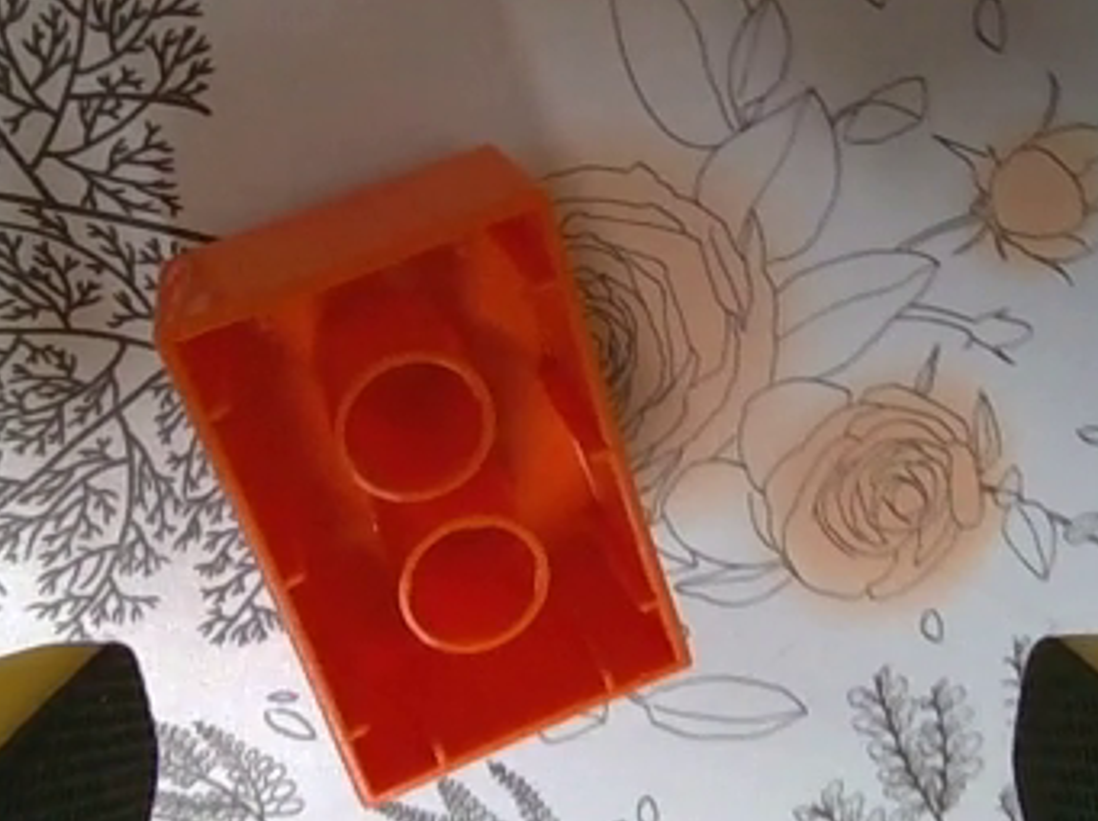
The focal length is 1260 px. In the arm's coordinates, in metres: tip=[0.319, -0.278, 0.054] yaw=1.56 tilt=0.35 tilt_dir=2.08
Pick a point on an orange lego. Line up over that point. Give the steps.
Orange lego: at (378, 362)
Going straight down, the gripper lands at: (519, 576)
Offset right in the image ~ -0.011 m
Offset up in the image ~ 0.023 m
Image right, in the arm's axes = (cos(yaw), sin(yaw)) = (cos(1.56), sin(1.56)) = (0.011, 1.000)
Image up, in the arm's axes = (-sin(yaw), cos(yaw)) = (-1.000, 0.011)
Move = offset right * image right + offset up * image up = -0.011 * (0.011, 1.000) + 0.023 * (-1.000, 0.011) = (-0.023, -0.011) m
Target = tip + move = (0.319, -0.278) + (-0.023, -0.011) = (0.296, -0.289) m
Length of the move = sqrt((-0.023)**2 + (-0.011)**2) = 0.025 m
Lined up already (within 0.02 m)? 0.025 >= 0.02, so no
